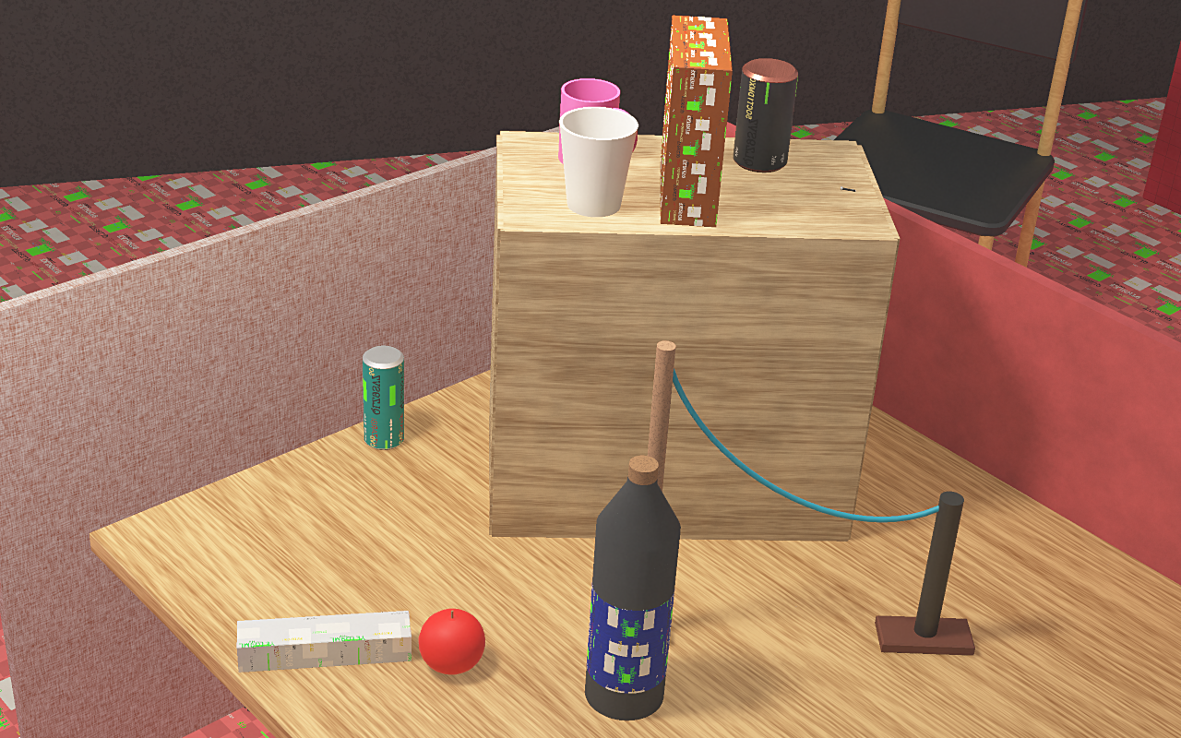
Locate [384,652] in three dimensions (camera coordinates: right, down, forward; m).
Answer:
(-0.230, 0.316, 1.976)

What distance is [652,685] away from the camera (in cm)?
191.4

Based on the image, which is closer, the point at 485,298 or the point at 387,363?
the point at 387,363

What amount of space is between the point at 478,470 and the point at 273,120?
8.017ft

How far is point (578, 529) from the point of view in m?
2.189

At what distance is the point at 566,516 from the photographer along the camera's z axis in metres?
2.178

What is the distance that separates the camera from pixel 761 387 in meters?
2.090

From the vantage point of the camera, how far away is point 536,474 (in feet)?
7.028

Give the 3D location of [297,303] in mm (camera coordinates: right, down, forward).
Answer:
(-430, -97, 2604)

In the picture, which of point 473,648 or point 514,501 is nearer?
point 473,648

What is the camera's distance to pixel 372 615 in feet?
6.548

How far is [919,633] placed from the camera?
2049 mm

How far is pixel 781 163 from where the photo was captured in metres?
2.121

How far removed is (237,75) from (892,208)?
2.507 metres

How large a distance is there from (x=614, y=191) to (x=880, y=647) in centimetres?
60.7

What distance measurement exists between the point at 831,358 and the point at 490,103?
2.750m

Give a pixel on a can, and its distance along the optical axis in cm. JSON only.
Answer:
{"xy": [765, 114], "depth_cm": 207.8}

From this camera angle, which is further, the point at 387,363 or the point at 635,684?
the point at 387,363

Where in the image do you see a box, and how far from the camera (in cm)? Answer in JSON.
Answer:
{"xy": [695, 121], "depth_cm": 192.7}
